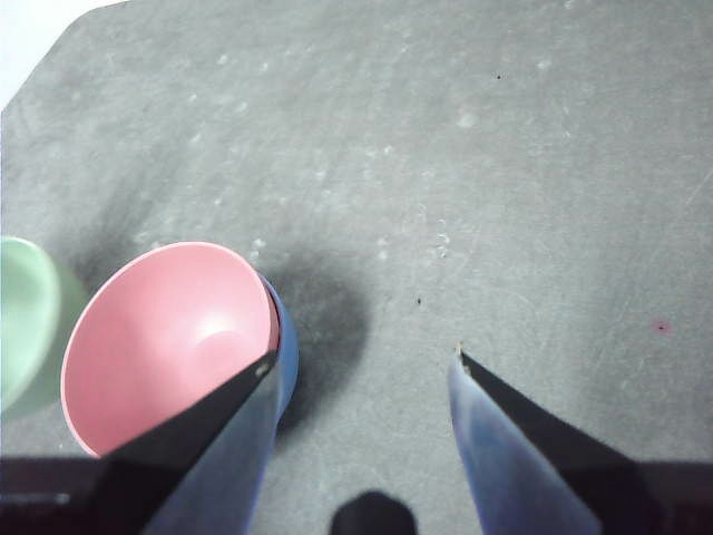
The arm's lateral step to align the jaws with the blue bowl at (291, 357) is 5cm left.
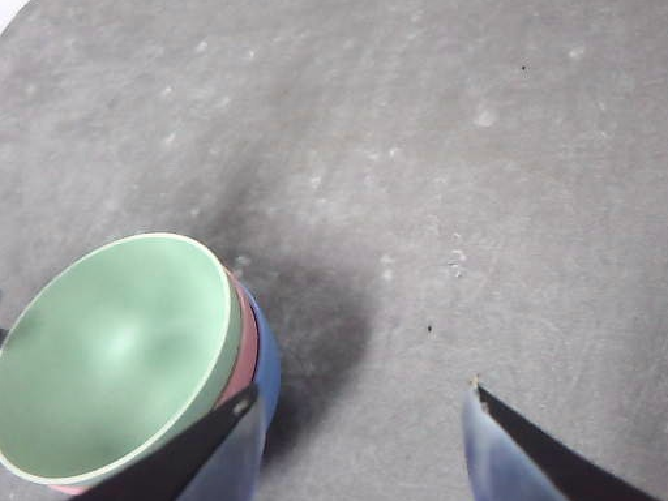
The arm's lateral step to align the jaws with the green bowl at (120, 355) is 16cm left.
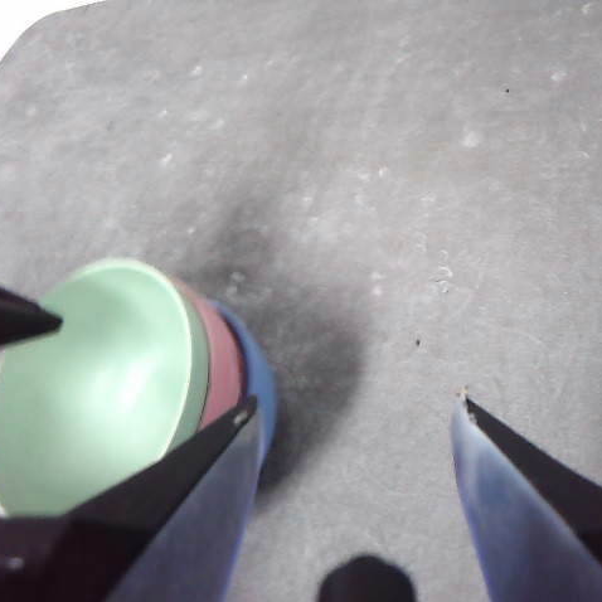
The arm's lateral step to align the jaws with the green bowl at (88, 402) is 16cm left.
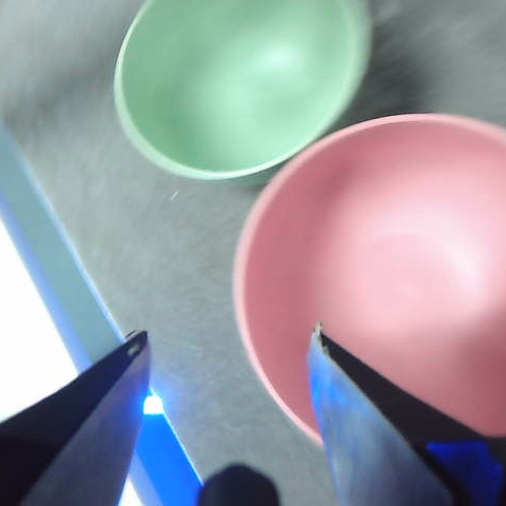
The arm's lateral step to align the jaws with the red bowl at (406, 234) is 10cm right.
